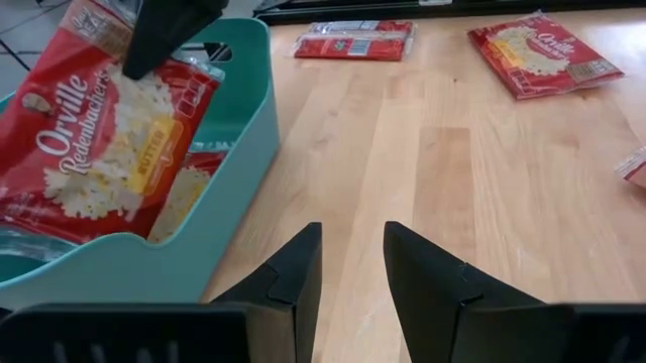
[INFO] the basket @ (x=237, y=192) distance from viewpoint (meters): 0.264
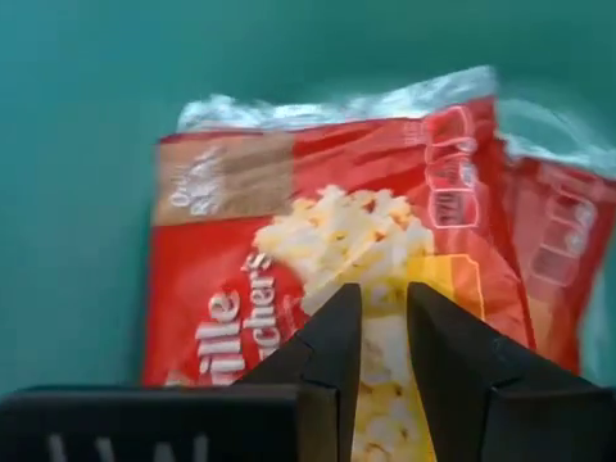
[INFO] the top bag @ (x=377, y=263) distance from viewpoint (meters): 0.114
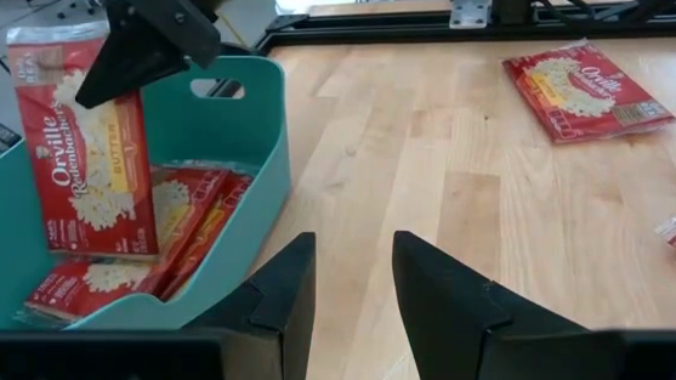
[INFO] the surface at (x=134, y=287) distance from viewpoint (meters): 0.291
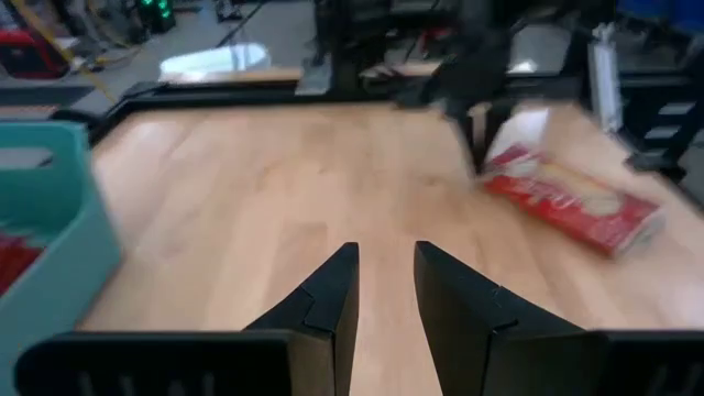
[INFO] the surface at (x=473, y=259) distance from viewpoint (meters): 0.323
